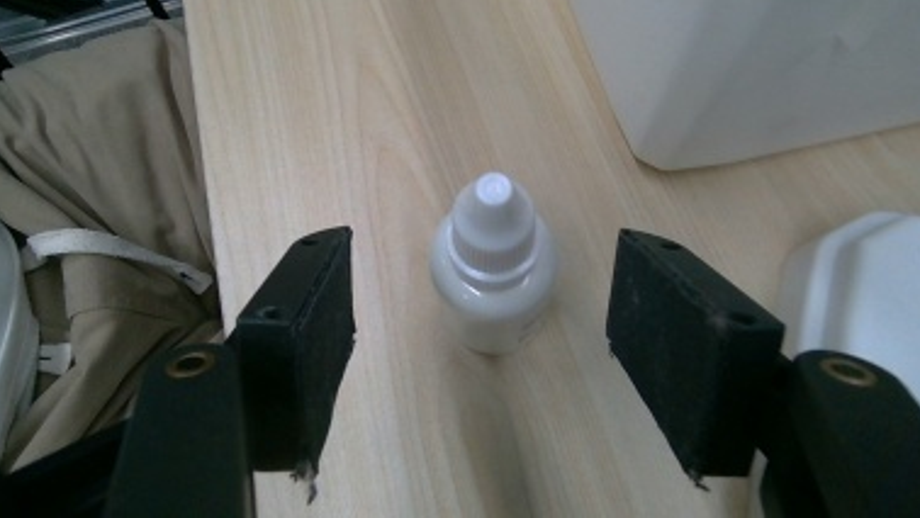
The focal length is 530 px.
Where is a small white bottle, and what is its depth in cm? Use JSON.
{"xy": [492, 254], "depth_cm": 10.3}
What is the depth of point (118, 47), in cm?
32.2
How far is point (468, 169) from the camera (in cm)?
19.1
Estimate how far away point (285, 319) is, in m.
0.070
